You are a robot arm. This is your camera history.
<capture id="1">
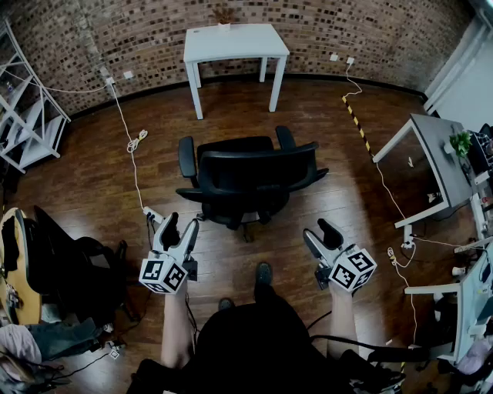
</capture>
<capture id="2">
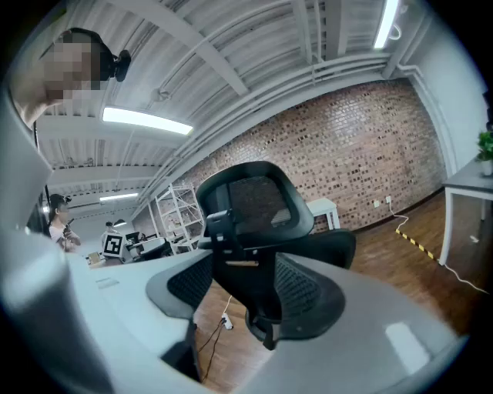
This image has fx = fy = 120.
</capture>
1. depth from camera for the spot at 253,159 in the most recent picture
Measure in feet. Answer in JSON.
{"estimate_ft": 7.6}
